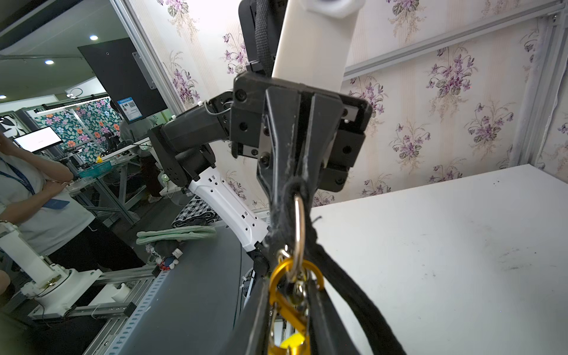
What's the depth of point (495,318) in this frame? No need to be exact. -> 34 centimetres.
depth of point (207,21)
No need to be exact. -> 54 centimetres.
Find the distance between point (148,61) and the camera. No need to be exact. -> 58 centimetres.
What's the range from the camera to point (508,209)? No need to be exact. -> 49 centimetres.
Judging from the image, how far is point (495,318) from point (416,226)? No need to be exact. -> 22 centimetres.
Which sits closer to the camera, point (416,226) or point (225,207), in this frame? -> Point (225,207).
